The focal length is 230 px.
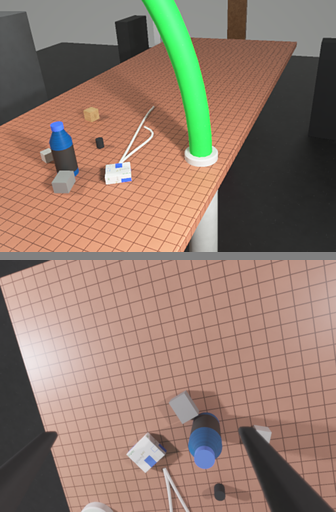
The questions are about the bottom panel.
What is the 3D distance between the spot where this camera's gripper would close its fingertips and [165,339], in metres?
0.374

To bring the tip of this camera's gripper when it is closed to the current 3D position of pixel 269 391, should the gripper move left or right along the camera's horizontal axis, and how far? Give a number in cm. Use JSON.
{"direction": "right", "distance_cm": 20.4}

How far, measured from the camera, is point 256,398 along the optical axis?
1.479 ft

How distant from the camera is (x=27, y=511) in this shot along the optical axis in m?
1.837

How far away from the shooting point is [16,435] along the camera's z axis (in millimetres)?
1725

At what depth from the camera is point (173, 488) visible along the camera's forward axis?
20.17 inches

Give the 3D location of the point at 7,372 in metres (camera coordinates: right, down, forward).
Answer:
(-1.138, -0.094, 1.642)

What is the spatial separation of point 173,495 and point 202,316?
1.285 ft

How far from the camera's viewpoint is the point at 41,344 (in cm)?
51.2

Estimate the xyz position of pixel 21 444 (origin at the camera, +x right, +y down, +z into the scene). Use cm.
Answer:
(-109.8, 43.5, 173.1)

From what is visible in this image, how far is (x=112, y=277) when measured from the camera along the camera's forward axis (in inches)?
18.04

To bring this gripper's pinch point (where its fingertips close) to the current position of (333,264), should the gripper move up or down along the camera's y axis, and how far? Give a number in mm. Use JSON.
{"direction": "up", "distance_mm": 226}

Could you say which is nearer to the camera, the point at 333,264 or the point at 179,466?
the point at 333,264

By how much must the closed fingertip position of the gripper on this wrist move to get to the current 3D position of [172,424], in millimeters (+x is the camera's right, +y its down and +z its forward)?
(19, 61, 385)

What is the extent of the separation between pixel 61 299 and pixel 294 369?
48.5cm

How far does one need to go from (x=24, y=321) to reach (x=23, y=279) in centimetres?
8.6

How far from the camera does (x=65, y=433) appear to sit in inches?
21.34

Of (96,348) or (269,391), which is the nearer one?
(269,391)

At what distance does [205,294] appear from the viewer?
43.4 centimetres

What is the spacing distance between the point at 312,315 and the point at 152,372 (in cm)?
31.2

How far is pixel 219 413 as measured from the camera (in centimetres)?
46.9

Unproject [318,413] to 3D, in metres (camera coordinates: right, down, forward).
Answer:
(0.284, 0.051, 0.436)

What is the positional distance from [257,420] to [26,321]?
0.534m

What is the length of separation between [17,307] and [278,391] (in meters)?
0.575
